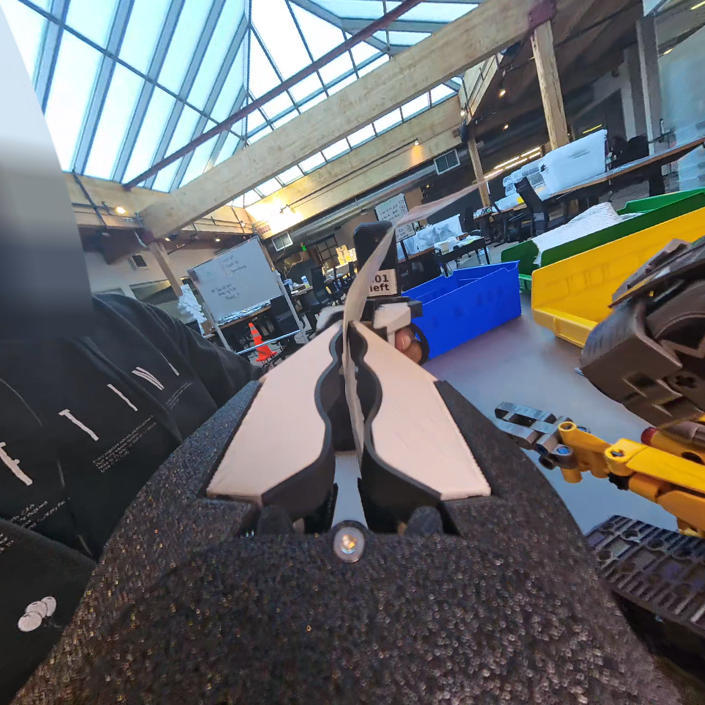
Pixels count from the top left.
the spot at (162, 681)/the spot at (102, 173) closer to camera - the spot at (162, 681)
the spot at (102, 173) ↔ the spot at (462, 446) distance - 691.8 cm
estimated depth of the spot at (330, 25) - 491.9 cm
